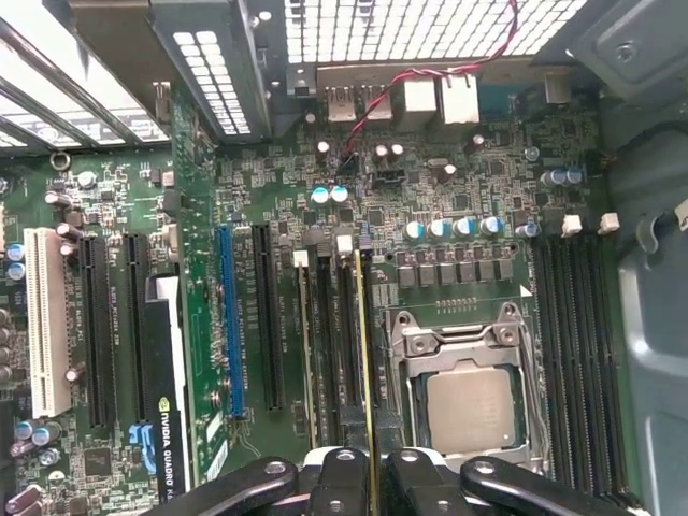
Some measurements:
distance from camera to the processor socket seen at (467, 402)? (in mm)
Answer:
211mm
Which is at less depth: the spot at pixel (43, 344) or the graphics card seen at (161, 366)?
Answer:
The graphics card seen at (161, 366)
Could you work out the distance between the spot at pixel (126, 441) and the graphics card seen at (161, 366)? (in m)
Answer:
0.094m
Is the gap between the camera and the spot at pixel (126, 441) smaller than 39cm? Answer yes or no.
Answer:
Yes
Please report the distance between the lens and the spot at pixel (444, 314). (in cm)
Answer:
21.9cm
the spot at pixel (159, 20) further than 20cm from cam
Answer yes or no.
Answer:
No
